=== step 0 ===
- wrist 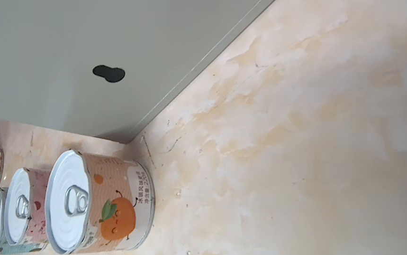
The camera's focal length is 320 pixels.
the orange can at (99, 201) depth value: 22.0 centimetres.
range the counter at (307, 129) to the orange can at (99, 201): 14.2 centimetres.
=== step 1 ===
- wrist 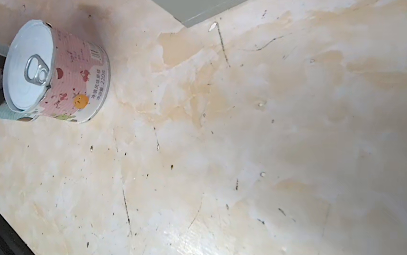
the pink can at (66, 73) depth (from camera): 23.5 centimetres.
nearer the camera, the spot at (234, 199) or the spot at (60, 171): The spot at (234, 199).
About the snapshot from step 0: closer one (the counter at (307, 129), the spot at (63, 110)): The counter at (307, 129).
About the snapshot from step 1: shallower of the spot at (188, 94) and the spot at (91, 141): The spot at (188, 94).
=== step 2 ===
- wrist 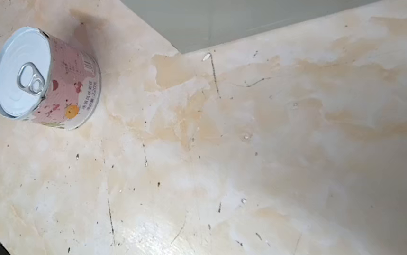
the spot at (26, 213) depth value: 29.5 centimetres.
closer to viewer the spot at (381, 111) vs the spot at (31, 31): The spot at (381, 111).
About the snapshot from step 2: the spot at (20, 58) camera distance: 24.3 centimetres.
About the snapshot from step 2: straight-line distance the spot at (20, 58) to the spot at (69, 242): 15.7 centimetres.
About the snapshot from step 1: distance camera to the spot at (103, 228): 25.8 centimetres.
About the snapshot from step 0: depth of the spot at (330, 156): 18.0 centimetres.
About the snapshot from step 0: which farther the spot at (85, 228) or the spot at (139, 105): The spot at (139, 105).
